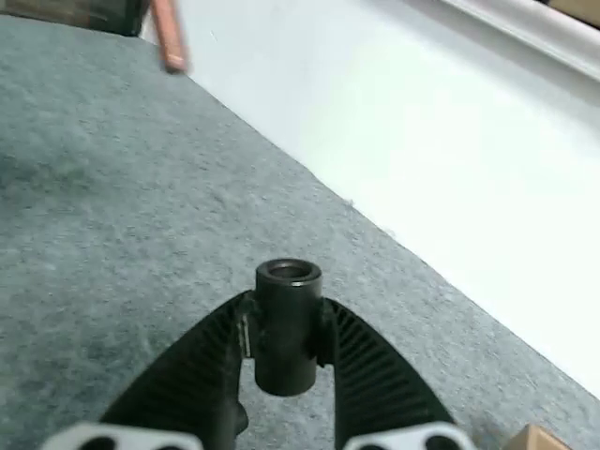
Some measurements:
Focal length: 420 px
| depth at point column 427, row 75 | 44 cm |
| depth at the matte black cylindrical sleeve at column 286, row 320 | 12 cm |
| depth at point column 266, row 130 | 57 cm |
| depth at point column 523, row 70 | 39 cm |
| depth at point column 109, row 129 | 41 cm |
